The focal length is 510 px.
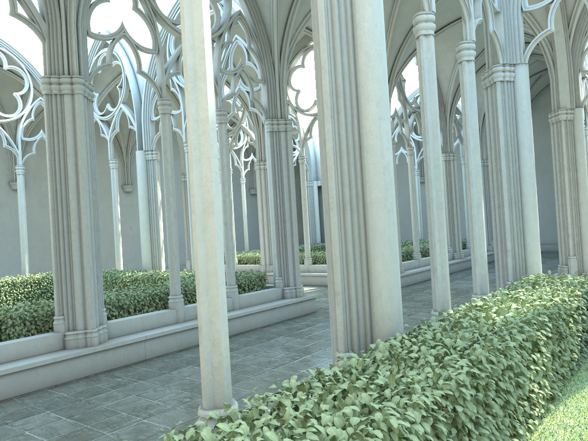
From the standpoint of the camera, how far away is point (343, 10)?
409 centimetres

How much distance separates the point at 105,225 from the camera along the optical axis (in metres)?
21.4

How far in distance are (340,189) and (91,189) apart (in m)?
4.51

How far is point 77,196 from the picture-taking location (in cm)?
698

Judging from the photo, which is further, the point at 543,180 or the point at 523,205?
the point at 543,180

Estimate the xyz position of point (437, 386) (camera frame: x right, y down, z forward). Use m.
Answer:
(0.80, 0.92, 2.82)

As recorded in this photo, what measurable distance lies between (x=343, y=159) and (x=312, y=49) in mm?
12811

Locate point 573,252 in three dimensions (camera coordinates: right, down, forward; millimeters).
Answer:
(6156, 715, 11222)

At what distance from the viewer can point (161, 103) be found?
27.6ft

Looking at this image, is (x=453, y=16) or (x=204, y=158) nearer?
(x=204, y=158)

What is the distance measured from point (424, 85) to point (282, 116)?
5417mm

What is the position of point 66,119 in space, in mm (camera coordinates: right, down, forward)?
(-3112, -1385, 6961)

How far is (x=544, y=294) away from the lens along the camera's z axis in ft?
19.0

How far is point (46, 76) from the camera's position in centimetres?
690

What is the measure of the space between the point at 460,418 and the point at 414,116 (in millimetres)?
14163

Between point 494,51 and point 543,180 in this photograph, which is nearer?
point 494,51

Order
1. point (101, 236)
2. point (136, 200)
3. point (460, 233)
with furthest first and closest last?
point (136, 200), point (101, 236), point (460, 233)

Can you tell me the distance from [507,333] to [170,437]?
8.93 feet

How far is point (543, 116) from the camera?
76.7 ft

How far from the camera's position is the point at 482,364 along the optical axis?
342 cm

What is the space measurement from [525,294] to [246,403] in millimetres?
3314

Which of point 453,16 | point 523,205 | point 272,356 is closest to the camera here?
point 272,356

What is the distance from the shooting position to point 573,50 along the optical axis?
37.2 ft
